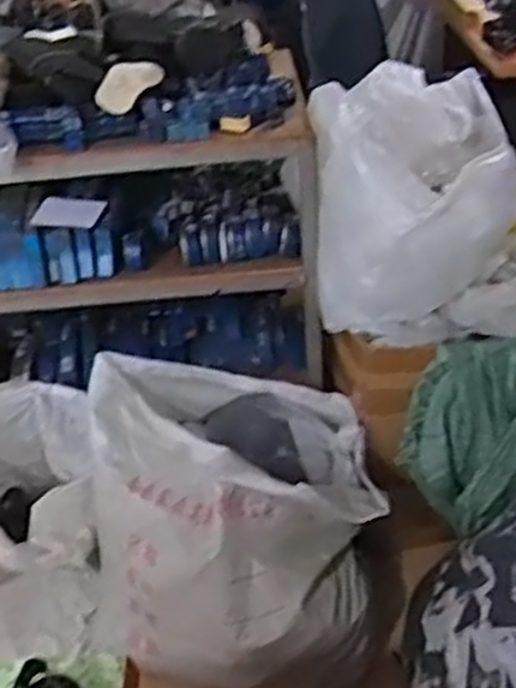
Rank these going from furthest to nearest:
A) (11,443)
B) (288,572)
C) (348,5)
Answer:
1. (348,5)
2. (11,443)
3. (288,572)

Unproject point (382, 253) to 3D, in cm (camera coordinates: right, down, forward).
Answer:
(22.0, -16.0, 148.0)

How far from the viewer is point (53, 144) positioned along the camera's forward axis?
1.533 meters

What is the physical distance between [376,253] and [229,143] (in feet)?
1.132

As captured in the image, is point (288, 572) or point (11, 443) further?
point (11, 443)

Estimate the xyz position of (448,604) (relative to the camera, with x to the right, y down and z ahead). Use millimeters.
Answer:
(354, 484, 1568)

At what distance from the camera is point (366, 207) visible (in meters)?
1.462

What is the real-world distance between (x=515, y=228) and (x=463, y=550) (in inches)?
25.48

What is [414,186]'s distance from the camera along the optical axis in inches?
55.74

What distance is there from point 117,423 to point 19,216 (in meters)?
0.461

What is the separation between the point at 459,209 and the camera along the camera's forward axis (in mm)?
1499

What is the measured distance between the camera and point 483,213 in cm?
153.3

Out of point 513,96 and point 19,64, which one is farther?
point 513,96

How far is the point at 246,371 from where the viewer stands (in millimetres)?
1897

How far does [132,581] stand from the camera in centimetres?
162.6

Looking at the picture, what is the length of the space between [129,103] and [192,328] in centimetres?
55.6

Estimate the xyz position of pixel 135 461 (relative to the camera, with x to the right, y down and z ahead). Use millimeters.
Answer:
(-241, 230, 1640)

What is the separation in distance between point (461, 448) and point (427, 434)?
0.232ft

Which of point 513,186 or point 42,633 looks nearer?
point 513,186

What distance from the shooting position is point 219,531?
5.119 ft

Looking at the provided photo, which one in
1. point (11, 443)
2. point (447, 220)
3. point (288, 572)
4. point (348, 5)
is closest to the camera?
point (447, 220)

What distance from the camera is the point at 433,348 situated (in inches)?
64.37

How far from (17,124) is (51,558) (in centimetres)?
87.6
